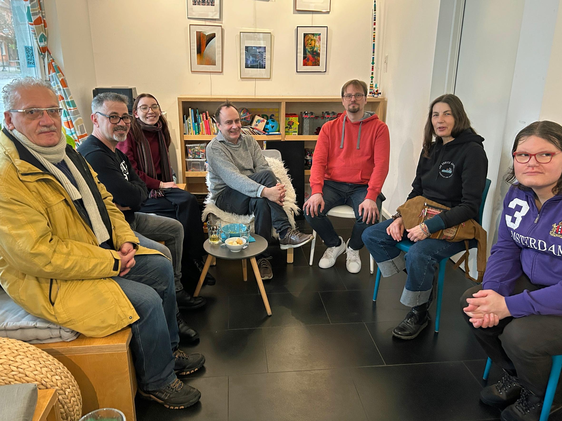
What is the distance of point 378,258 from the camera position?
7.91ft

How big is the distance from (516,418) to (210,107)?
3.81 m

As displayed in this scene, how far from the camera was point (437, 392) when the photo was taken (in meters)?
1.81

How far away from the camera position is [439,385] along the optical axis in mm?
1859

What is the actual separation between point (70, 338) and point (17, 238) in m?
0.41

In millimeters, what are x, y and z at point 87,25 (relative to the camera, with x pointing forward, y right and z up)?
(4020, -1921, 1842)

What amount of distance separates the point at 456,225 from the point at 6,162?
2.03 m

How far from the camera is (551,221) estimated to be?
1.53 meters

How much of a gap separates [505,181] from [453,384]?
44.6 inches

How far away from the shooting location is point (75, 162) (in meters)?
1.75

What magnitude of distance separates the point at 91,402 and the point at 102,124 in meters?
1.36

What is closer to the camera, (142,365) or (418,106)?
(142,365)

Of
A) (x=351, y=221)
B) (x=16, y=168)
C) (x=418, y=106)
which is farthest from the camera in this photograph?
(x=351, y=221)

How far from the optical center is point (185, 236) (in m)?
2.82

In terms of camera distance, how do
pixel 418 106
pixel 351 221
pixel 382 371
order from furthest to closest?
pixel 351 221 > pixel 418 106 > pixel 382 371

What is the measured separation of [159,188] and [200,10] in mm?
2288

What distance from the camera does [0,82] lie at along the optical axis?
9.01 feet

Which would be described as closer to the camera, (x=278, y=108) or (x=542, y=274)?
(x=542, y=274)

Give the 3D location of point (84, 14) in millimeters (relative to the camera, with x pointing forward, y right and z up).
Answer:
(3939, -1913, 1907)

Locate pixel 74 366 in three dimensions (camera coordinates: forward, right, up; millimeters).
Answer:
(1493, -762, -576)

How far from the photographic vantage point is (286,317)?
2.40m

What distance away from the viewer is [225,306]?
2502 mm
